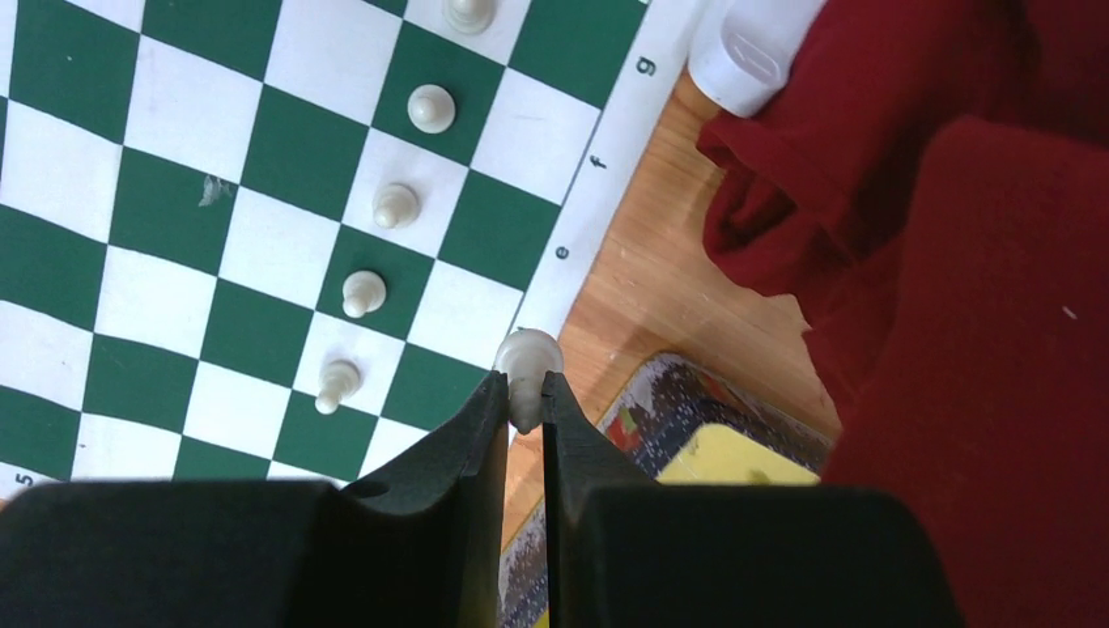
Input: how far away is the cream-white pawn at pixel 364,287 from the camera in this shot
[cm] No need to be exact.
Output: Its depth is about 21 cm.
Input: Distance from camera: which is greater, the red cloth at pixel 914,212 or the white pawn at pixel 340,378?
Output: The white pawn sits farther back.
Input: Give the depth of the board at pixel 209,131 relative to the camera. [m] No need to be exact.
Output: That's 0.19 m.
